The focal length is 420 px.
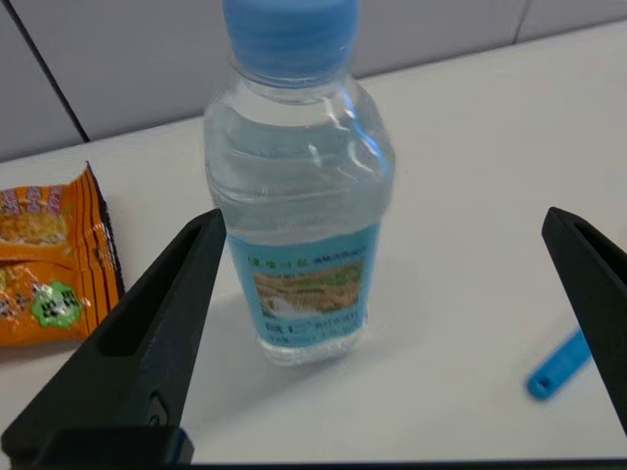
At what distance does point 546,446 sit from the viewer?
19.1 cm

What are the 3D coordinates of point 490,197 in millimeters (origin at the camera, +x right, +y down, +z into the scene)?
(127, -27, 291)

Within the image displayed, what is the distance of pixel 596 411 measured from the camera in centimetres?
19.9

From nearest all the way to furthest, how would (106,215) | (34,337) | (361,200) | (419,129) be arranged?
(361,200) < (34,337) < (106,215) < (419,129)

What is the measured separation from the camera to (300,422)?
0.668 ft

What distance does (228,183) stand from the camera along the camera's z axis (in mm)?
131

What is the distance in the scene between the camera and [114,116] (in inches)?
13.01

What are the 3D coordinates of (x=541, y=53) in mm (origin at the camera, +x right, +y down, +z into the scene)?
(235, -187, 410)

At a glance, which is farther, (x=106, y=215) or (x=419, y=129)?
(x=419, y=129)

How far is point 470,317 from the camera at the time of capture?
0.234 metres

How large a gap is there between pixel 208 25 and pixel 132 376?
289 mm

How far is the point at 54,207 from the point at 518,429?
0.277 meters

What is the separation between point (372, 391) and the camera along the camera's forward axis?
21.1 centimetres

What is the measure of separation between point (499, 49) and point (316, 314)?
376 millimetres

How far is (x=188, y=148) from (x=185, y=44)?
7.2cm

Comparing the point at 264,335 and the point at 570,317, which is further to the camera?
the point at 570,317

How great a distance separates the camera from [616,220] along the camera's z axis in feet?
0.901

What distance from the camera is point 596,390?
0.205 meters

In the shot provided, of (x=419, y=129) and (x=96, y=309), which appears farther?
(x=419, y=129)

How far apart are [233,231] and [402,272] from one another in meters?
0.143

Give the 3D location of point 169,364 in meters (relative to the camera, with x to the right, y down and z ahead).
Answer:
(-0.027, 0.025, 0.084)

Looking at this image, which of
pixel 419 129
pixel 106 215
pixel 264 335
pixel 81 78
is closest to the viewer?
pixel 264 335
